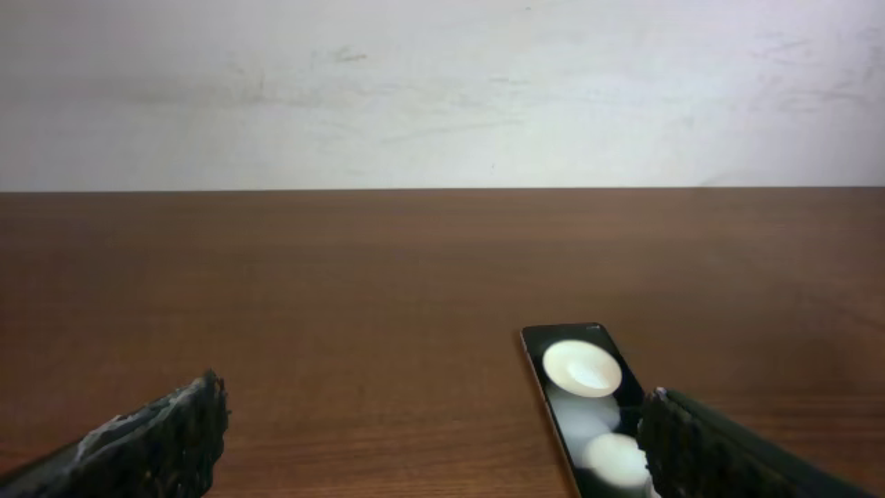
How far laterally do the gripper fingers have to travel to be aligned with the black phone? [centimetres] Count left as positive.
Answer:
-10.2
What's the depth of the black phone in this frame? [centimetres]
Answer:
31.2
